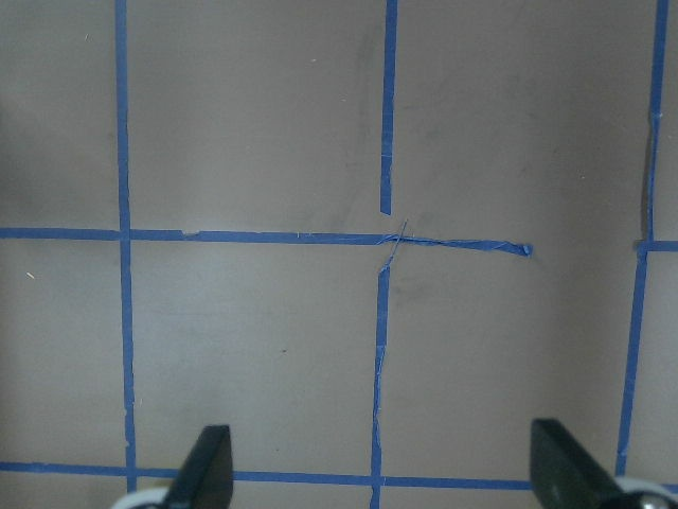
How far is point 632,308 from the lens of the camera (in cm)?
45.5

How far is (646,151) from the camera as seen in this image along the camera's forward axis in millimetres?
439

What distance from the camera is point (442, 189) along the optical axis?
44.7cm

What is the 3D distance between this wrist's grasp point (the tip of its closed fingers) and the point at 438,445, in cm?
34.8

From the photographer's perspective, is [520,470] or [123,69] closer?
[123,69]

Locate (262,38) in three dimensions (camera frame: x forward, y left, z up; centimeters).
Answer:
(43.7, 6.9, 19.3)

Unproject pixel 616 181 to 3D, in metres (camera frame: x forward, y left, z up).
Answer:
(0.443, -0.249, 0.067)

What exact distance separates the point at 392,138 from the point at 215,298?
0.221m

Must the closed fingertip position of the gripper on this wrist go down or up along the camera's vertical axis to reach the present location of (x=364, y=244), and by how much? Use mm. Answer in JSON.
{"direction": "up", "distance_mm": 69}

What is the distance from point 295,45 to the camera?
43.7 centimetres

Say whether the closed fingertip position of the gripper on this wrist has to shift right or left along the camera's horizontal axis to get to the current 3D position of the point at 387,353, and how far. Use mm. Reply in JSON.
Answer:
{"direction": "right", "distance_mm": 32}

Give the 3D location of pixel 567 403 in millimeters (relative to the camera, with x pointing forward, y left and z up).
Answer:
(466, -215, -140)

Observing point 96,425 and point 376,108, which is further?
point 96,425

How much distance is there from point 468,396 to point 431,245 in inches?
5.85

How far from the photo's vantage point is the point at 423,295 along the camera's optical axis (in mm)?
459

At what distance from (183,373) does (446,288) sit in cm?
26.3

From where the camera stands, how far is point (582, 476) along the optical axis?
114 mm

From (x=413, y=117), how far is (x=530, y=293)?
0.194 meters

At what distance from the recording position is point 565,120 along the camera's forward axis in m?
0.438

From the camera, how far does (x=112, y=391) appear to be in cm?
47.7

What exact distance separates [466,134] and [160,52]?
28.4 cm

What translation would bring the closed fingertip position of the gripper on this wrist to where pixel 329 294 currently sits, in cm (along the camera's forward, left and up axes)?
(30.1, 2.2, 2.2)

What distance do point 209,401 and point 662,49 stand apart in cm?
52.3

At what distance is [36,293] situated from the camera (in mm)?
469

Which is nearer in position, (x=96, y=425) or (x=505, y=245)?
(x=505, y=245)
